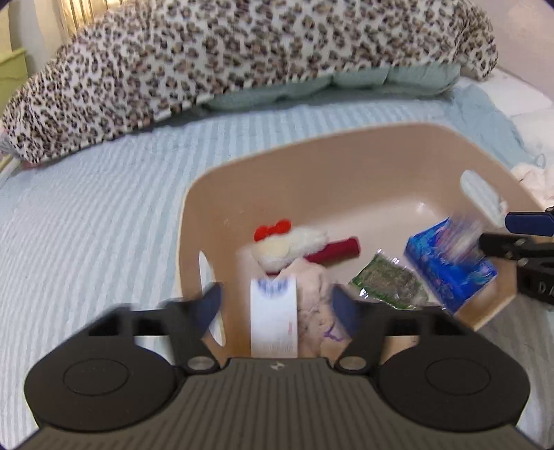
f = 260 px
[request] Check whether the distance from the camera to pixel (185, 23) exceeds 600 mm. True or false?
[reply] False
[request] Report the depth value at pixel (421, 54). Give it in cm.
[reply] It's about 41.5 cm away.
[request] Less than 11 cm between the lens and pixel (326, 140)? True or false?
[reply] False
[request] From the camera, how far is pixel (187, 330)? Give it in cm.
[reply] Approximately 7.5 cm.
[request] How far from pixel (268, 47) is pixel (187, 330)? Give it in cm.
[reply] Roughly 50.4 cm.
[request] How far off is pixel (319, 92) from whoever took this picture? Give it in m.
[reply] Around 0.565 m.
